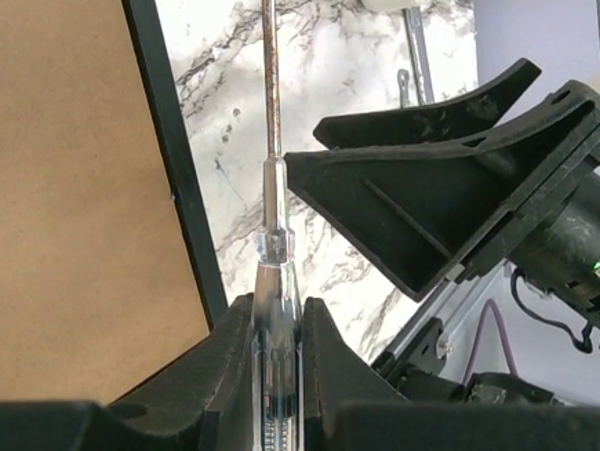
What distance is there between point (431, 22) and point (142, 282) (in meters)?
0.38

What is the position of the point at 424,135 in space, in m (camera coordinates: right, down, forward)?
(0.068, -0.049, 0.298)

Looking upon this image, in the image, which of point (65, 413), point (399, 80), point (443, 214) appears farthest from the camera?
point (399, 80)

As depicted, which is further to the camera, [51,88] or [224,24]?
[224,24]

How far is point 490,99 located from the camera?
28.6cm

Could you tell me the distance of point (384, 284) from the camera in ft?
1.67

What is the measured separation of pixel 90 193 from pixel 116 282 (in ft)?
0.16

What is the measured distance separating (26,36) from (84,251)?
98 mm

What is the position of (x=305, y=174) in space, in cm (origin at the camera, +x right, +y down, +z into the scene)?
(0.2, -2.1, 22.6)

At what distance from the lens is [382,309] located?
1.690 ft

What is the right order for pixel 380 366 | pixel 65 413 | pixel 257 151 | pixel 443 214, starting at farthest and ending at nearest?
pixel 380 366 → pixel 257 151 → pixel 443 214 → pixel 65 413

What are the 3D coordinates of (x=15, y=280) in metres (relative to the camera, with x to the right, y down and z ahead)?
(-0.125, 0.024, 0.238)

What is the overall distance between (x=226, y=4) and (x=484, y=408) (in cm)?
32.8

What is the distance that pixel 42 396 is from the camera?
0.25m

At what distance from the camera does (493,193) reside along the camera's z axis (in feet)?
0.68

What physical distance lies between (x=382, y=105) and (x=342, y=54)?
0.233 feet

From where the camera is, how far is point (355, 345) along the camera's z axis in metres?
0.48

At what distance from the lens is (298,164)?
22.5 centimetres

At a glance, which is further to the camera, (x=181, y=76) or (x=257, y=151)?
(x=257, y=151)

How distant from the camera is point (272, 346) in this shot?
0.393 feet

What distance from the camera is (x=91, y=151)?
0.845 feet

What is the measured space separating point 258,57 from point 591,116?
221 millimetres

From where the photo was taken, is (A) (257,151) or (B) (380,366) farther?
(B) (380,366)
